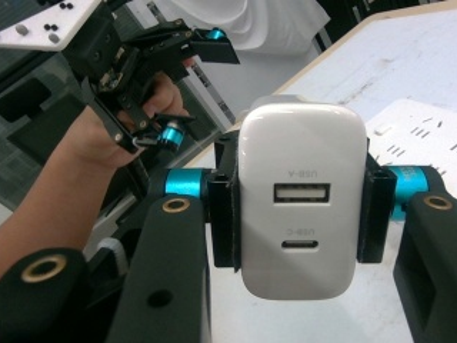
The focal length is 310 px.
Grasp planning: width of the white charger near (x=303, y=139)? 3.5 cm wide.
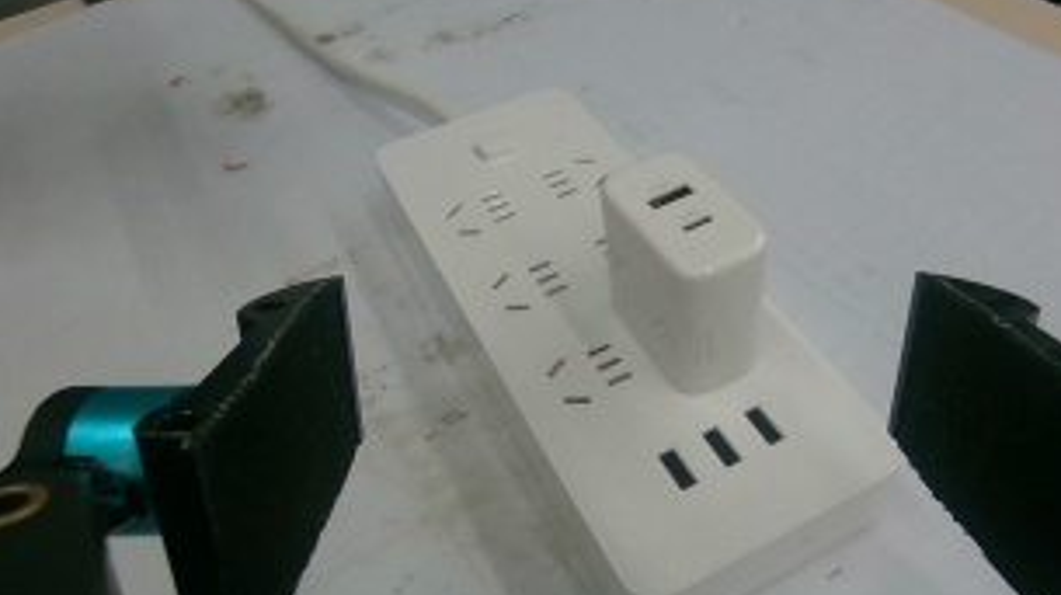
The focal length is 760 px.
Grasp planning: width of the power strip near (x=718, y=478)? 7.9 cm wide.
